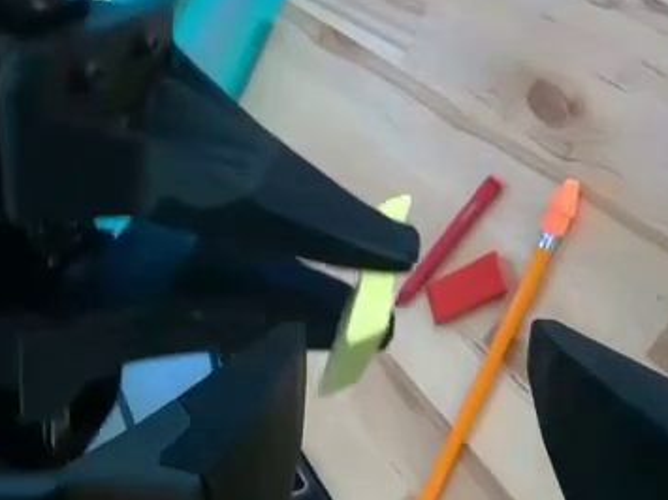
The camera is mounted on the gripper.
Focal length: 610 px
How far do you reckon pixel (17, 239) is from pixel (204, 158)?
(1) 7.7cm
(2) 4.8cm
(2) 4.8cm
Is it more than 23cm from the camera to pixel (456, 395)?
(1) Yes
(2) No
(1) Yes
Which is farther out, pixel (61, 397) or pixel (194, 450)?
(1) pixel (61, 397)
(2) pixel (194, 450)
(1) pixel (61, 397)
Which is further into the scene, pixel (578, 241) or pixel (17, 239)?
(1) pixel (17, 239)
(2) pixel (578, 241)
(2) pixel (578, 241)
Can you tell how far pixel (435, 329) is from the camera?
(1) 61.8cm
(2) 31.2cm
(2) 31.2cm
Could you estimate how far pixel (204, 158) is from the camera?
(1) 21.2cm
(2) 11.5cm
(3) 6.2cm
(2) 11.5cm
Pixel (578, 241) to pixel (435, 329), how far?
(1) 15.8cm
(2) 28.5cm
(3) 8.8cm
(4) 4.9cm
(3) 8.8cm
How far is it from pixel (456, 395) over to pixel (61, 397)?
(1) 20.3cm
(2) 33.3cm
(3) 12.3cm
(1) 20.3cm
